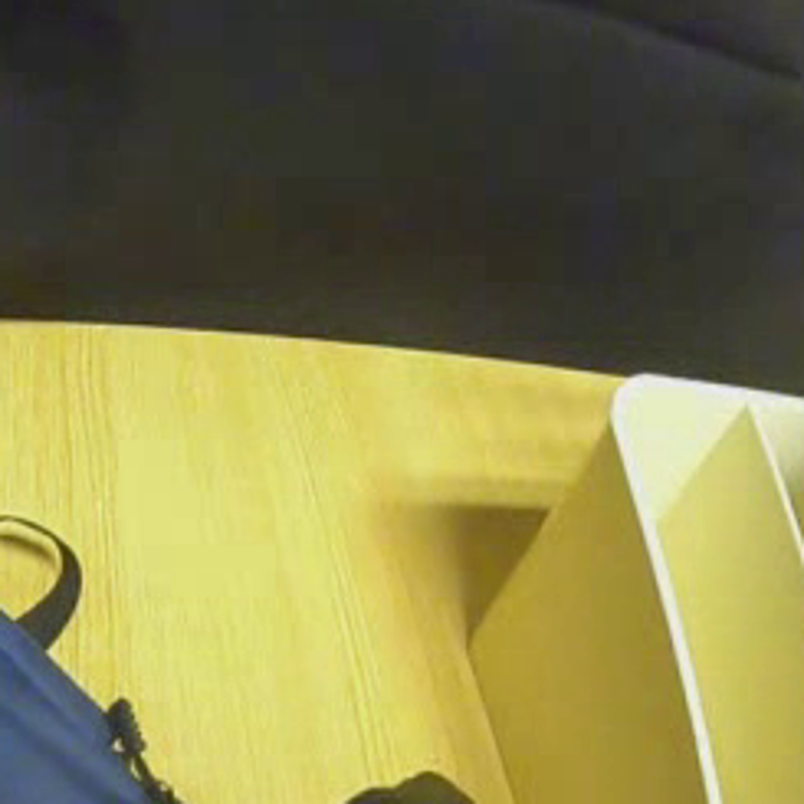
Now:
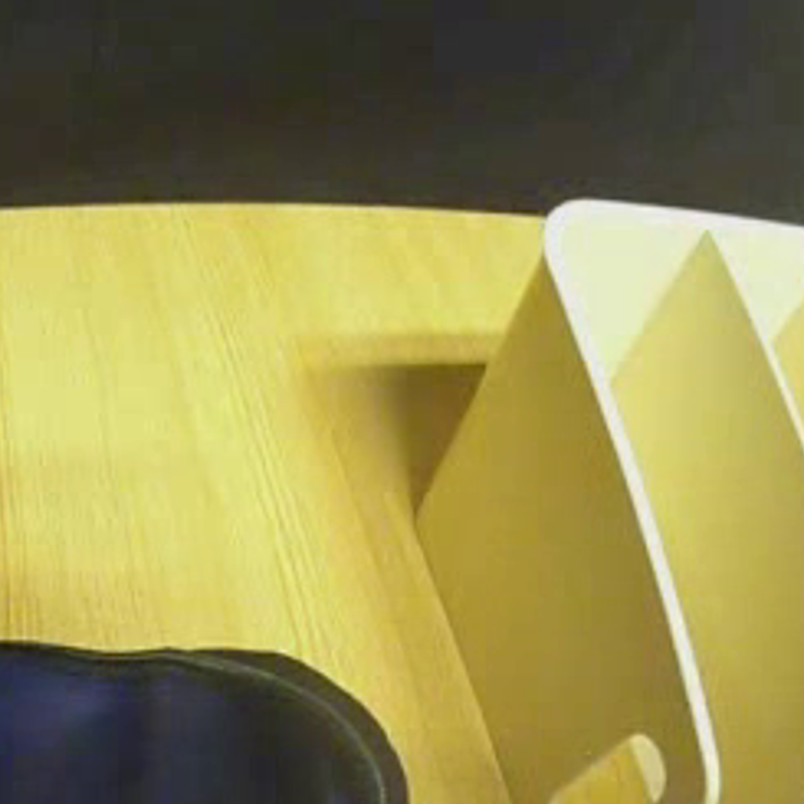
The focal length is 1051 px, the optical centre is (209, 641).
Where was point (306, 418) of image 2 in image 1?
[378, 545]
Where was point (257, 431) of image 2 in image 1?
[335, 552]
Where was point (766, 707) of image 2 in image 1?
out of view
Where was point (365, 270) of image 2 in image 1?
[437, 417]
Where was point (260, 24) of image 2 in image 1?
[378, 185]
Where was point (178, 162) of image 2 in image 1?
[282, 300]
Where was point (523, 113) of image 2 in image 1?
[592, 282]
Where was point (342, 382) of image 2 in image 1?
[411, 516]
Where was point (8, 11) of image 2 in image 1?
[164, 149]
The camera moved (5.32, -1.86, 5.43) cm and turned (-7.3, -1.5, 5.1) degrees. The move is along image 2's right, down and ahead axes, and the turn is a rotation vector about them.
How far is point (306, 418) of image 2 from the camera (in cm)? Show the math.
In image 1: (378, 545)
Lens distortion: too large to triangulate
Depth ≈ 53.4 cm
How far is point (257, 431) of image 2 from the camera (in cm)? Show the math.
In image 1: (335, 552)
Lens distortion: too large to triangulate
Depth ≈ 52.6 cm
